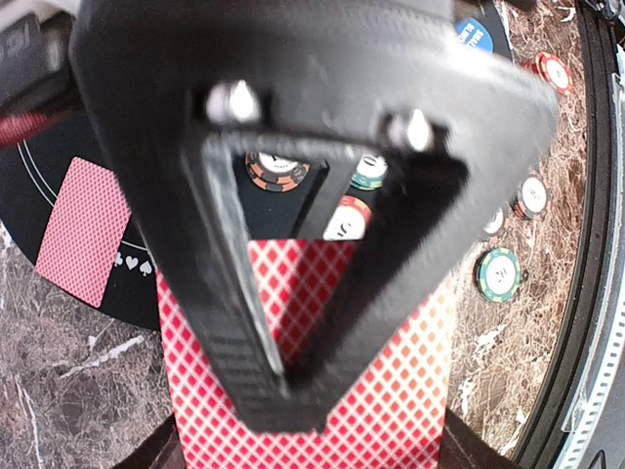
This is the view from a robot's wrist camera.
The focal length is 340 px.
[request] Camera distance of point (417, 377) (m)? Round it.
[reply] 0.07
[request] Which is nearer in depth, point (152, 424) or point (373, 381)?
[reply] point (373, 381)
[request] Estimate how far point (282, 292) lies from point (518, 317) in the physical scene. Measure in m. Round it.
[reply] 0.24
[request] what is distance of point (282, 292) to the camera
Measure in m. Round it.
[reply] 0.07
[request] Where along the depth axis is point (207, 252), counting from the camera (m)? Round it.
[reply] 0.05
